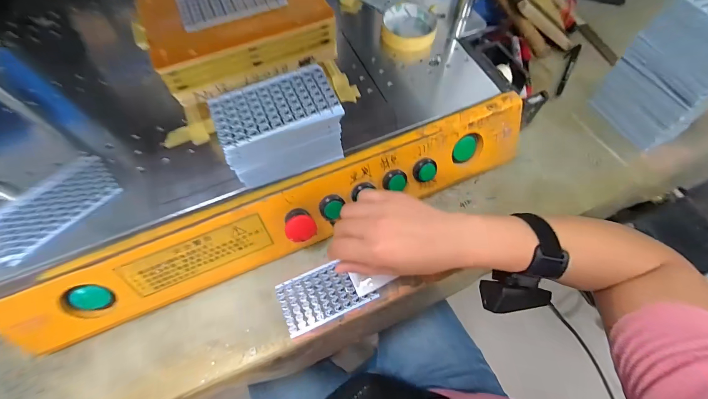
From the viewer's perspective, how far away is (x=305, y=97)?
0.290 m

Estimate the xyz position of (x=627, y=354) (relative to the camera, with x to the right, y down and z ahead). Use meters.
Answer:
(0.231, 0.131, 0.252)

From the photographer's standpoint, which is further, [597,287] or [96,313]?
[96,313]

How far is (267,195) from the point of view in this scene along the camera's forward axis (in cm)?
34.0

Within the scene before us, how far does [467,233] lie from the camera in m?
0.281

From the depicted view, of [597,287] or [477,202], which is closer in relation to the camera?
[597,287]

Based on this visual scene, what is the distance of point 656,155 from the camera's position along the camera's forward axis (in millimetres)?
442

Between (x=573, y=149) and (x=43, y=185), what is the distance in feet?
2.281

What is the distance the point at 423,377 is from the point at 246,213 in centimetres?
42.4

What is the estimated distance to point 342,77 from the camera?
0.412 meters

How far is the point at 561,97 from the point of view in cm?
50.1

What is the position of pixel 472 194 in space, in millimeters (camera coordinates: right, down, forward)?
(172, -7, 433)

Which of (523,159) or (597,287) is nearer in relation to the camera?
(597,287)

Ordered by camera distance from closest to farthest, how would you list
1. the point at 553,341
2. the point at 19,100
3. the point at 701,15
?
the point at 701,15 < the point at 19,100 < the point at 553,341

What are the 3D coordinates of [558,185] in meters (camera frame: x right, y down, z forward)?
(0.297, -0.021, 0.433)

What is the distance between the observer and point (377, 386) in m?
0.439

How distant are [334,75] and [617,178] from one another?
1.447 ft

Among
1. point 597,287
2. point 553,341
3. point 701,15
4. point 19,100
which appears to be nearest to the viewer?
point 597,287

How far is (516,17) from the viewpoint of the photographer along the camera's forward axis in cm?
46.7

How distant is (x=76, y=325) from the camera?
33.8 cm

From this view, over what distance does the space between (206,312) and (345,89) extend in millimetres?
334

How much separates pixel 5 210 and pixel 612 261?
635 mm

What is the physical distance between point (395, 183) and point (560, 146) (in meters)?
0.278
